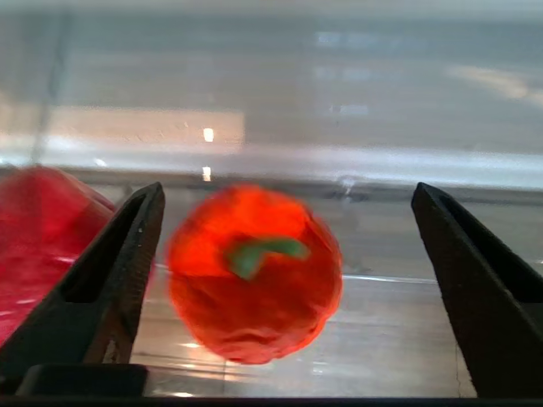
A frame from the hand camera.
- lens-to-round fruit at (11,255) distance (cm): 12.7
- point (193,242) to point (516,392) depth separation (cm): 5.2
- camera distance point (35,274) minus point (42,342) (cm): 6.2
- point (18,304) behind point (492,315) (depth) (cm): 4.0
- estimated depth of point (500,357) (cm): 8.0
